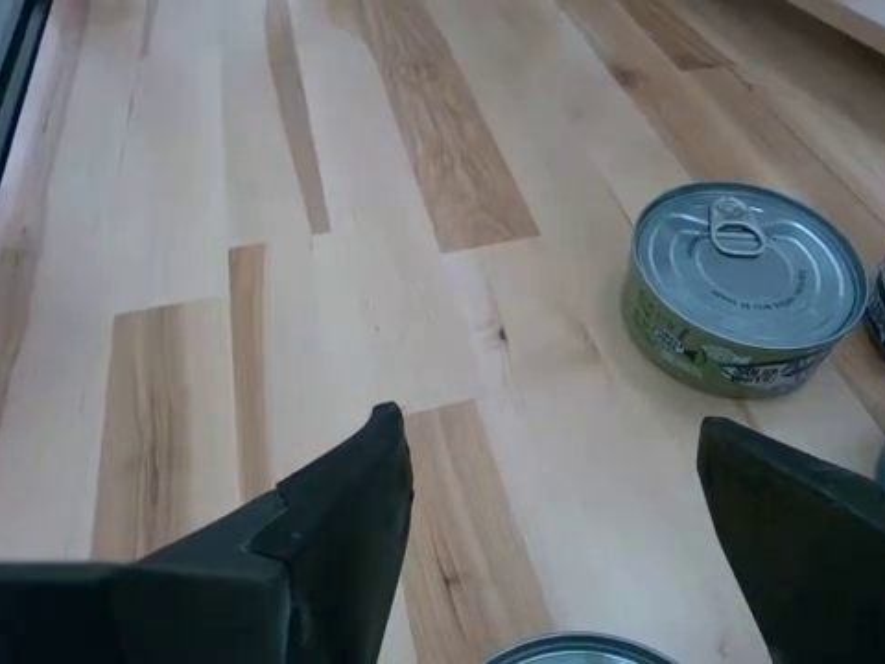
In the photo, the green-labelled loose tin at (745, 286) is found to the right of the gripper.
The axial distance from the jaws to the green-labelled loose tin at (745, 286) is 11.1 centimeters.
